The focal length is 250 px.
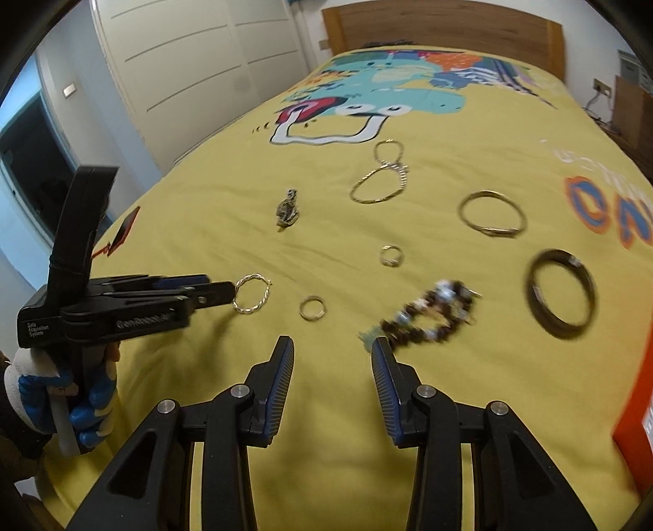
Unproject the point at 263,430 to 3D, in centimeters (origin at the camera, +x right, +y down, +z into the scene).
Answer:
(-2.1, 4.6, 6.4)

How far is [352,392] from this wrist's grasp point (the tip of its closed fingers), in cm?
4.0

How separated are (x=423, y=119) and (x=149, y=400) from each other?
1.805ft

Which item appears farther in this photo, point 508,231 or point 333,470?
point 508,231

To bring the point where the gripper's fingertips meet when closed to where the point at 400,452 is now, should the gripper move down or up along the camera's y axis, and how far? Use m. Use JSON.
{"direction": "down", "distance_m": 0.063}

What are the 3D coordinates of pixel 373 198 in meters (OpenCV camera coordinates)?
(0.042, -0.082, 0.247)

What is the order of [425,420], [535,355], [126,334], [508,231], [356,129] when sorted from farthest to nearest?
[356,129], [508,231], [535,355], [126,334], [425,420]

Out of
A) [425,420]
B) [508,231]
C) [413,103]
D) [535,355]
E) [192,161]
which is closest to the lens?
[425,420]

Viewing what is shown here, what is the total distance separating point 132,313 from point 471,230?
0.841ft

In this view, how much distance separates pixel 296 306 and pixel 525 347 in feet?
0.567

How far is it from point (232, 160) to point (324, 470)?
1.671 ft

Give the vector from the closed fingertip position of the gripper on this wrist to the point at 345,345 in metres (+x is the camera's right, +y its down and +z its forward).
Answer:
(0.008, 0.009, 0.037)

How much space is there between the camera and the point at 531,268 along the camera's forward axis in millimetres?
157

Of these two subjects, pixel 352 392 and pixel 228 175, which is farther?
pixel 228 175

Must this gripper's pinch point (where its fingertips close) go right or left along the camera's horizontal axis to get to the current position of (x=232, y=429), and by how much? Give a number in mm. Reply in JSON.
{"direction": "left", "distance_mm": 29}

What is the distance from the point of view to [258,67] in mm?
1075

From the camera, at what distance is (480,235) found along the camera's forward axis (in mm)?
190

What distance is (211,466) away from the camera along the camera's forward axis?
0.142 ft

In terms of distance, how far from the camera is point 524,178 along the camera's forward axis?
8.64 inches

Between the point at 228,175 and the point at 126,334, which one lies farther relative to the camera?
the point at 228,175

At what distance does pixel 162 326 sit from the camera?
0.387 ft

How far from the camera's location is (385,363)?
0.317 feet

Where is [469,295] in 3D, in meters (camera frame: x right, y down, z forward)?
(0.097, 0.012, 0.160)

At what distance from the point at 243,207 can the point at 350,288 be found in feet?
0.644

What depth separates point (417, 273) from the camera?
18.5 cm

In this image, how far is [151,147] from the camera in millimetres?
764

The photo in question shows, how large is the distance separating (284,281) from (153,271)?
0.717ft
